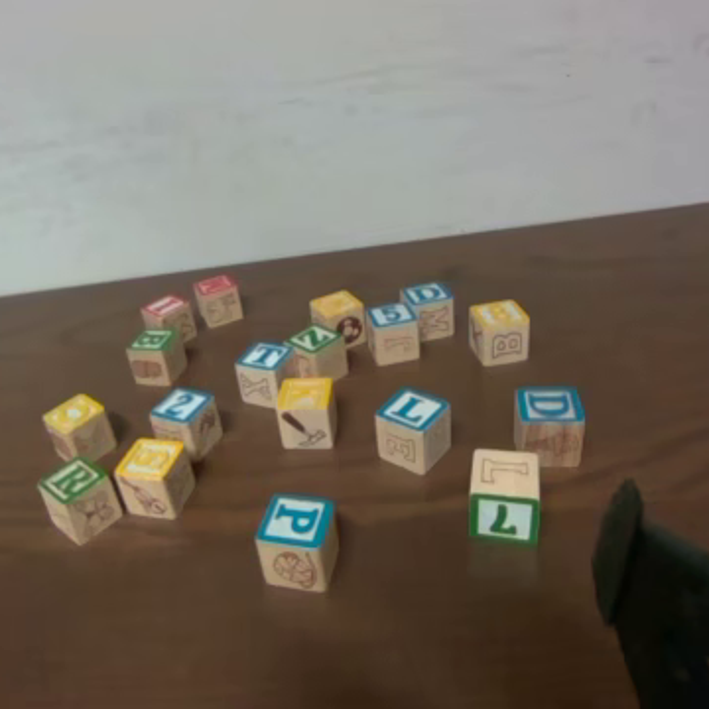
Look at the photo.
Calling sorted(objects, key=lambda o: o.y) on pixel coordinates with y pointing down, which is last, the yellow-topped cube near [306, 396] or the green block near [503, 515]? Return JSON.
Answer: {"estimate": "the green block"}
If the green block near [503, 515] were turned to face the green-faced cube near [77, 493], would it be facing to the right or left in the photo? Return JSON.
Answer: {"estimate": "left"}
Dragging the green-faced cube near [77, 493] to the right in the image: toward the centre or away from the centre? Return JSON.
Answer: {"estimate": "toward the centre"}
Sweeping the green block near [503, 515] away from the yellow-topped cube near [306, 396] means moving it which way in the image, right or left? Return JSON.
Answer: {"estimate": "right"}
